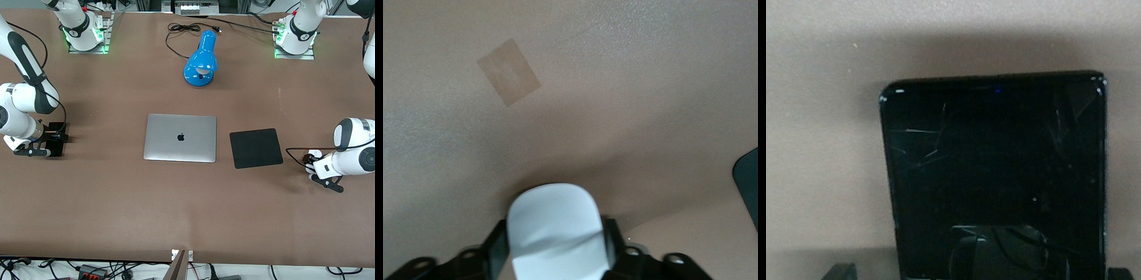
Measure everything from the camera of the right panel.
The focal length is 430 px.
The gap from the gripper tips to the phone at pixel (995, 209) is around 0.04 m.
